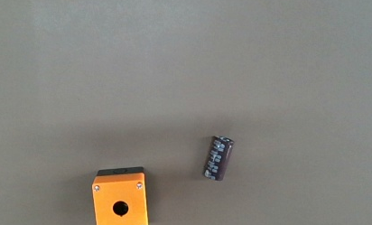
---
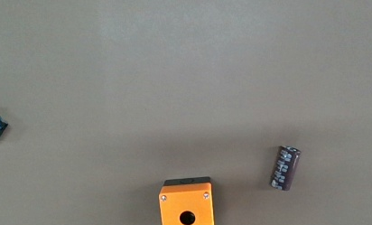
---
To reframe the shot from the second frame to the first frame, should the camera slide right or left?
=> Right
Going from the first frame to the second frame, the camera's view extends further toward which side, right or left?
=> Left
